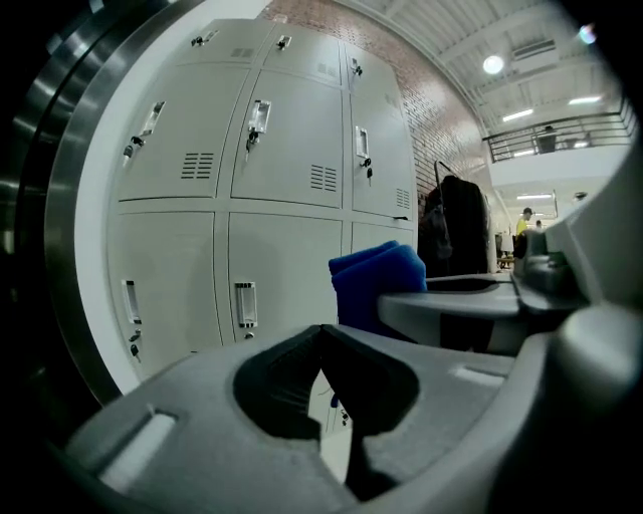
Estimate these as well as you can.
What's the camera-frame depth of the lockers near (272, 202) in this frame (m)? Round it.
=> That's 0.31 m.
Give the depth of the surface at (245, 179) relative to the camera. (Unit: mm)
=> Roughly 285 mm from the viewpoint.
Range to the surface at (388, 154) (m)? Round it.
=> That's 0.43 m.
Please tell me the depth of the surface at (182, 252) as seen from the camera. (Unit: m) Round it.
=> Estimated at 0.25 m.
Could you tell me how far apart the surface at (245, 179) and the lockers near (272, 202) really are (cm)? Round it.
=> Looks like 8 cm.
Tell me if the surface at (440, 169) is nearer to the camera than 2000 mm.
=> yes
